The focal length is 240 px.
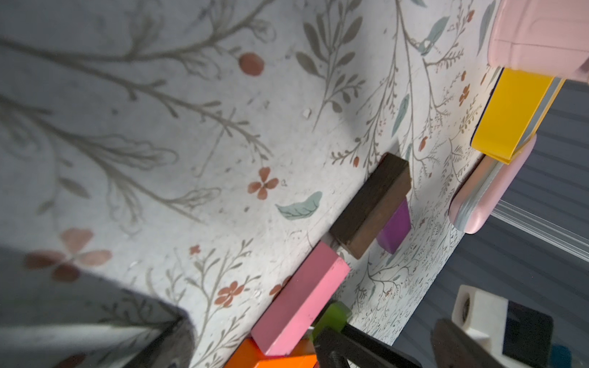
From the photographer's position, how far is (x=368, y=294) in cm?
25.8

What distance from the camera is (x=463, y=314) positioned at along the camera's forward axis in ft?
0.507

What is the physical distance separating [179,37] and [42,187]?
4.2 centimetres

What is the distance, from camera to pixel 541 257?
23.92 inches

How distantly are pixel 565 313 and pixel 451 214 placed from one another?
21.51 inches

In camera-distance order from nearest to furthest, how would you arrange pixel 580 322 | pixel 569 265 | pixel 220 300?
pixel 220 300 < pixel 580 322 < pixel 569 265

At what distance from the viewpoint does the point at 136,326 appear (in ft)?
0.278

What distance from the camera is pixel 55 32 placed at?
0.048 metres

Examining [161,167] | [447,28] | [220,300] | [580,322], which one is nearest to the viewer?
[161,167]

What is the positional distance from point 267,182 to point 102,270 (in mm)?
54

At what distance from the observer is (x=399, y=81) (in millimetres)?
123

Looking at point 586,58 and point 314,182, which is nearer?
point 314,182

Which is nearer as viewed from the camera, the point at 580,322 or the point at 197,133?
the point at 197,133

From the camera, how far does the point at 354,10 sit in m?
0.087

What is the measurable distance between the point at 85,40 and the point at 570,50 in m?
0.246

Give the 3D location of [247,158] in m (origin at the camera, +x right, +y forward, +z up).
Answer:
(-0.015, 0.085, 0.008)

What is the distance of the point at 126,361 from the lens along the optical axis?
88mm

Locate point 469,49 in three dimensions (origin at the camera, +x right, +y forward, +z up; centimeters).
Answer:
(12.2, 16.2, 8.7)

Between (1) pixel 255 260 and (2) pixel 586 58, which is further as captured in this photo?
(2) pixel 586 58

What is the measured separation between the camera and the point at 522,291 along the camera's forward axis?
59.3 cm

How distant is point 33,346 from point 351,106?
124 millimetres

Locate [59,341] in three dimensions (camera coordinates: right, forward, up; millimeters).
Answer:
(-64, 71, -41)

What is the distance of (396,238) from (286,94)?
15.0 centimetres
